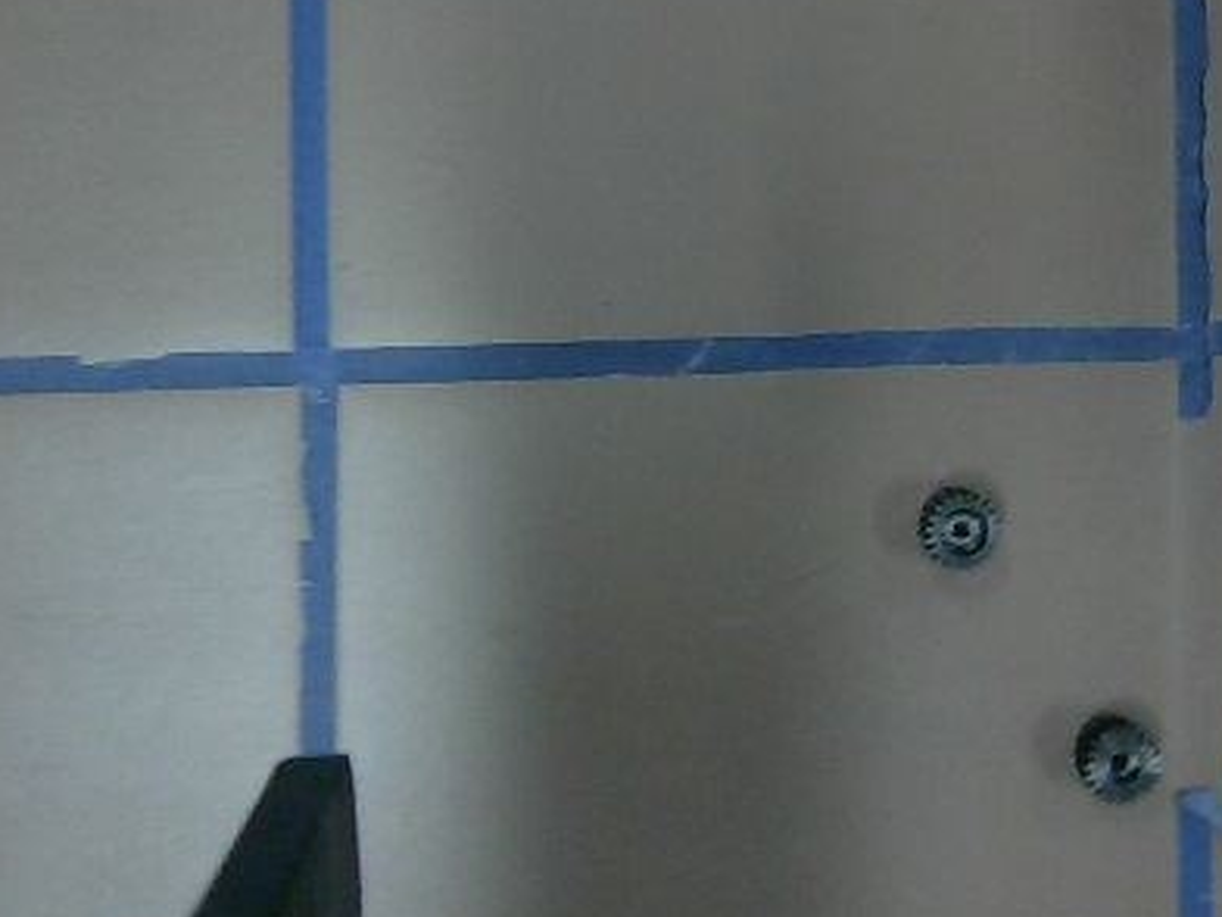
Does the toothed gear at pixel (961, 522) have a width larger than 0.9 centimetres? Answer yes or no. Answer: Yes.
